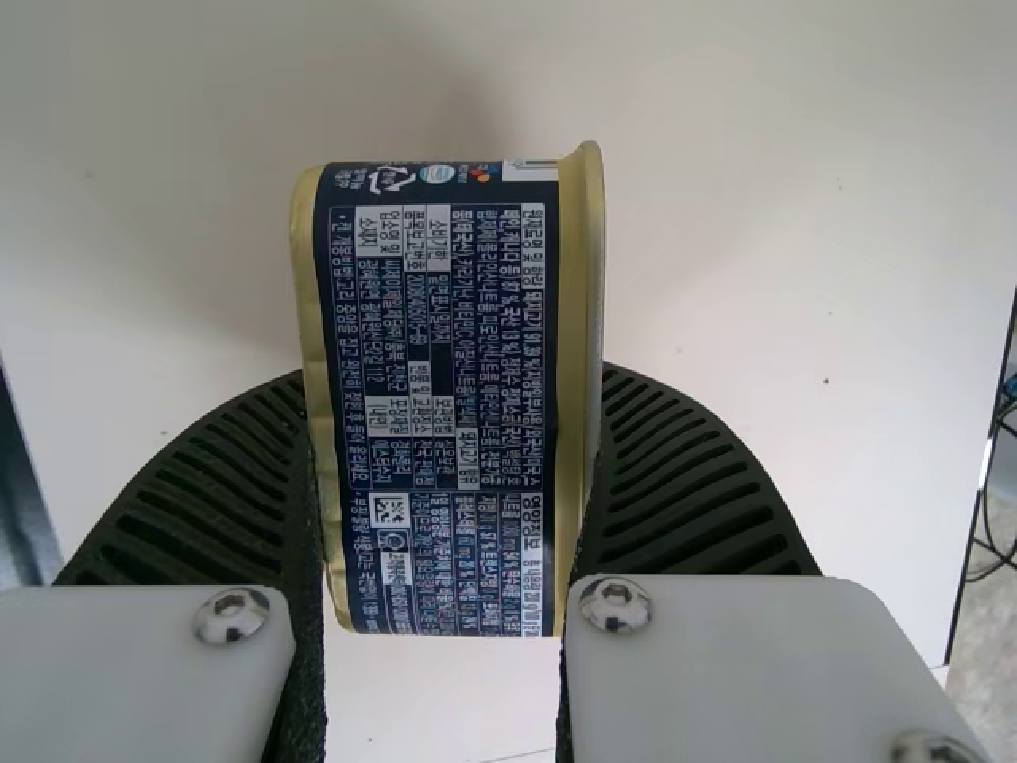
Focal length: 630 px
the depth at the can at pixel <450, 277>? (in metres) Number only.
0.093

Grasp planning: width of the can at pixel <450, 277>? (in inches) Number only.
1.8

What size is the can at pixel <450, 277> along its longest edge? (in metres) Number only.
0.082

